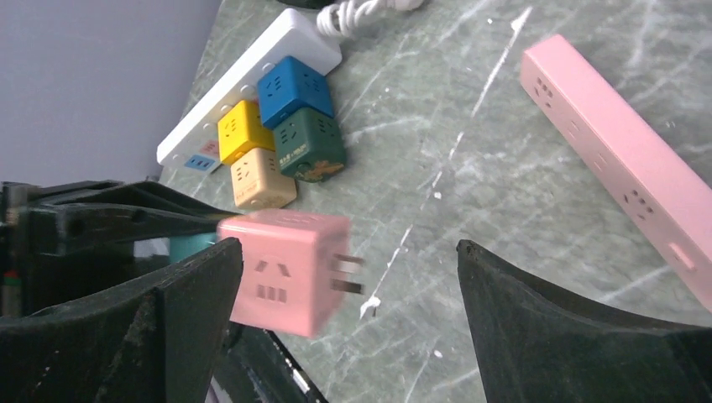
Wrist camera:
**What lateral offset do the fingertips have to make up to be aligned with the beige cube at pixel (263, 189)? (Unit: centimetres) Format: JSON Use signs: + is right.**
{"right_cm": -10.6}

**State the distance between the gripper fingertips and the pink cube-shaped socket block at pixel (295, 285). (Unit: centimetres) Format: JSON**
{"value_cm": 5.9}

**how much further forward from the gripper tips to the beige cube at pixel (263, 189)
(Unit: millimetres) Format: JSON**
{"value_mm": 188}

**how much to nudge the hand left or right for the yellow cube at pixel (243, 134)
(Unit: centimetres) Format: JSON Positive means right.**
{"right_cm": -13.2}

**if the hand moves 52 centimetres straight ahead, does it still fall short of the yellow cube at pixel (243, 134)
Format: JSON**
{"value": false}

